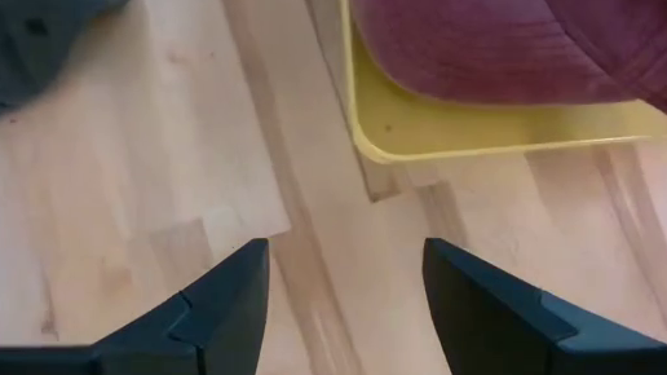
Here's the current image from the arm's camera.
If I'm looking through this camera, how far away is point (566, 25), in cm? 17.9 centimetres
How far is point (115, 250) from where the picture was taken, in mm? 215 millimetres
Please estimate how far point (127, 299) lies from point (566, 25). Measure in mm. 243 millimetres
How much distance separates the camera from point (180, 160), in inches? 8.7 inches
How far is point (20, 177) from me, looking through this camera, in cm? 21.5 centimetres
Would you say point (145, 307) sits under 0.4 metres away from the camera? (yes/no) yes
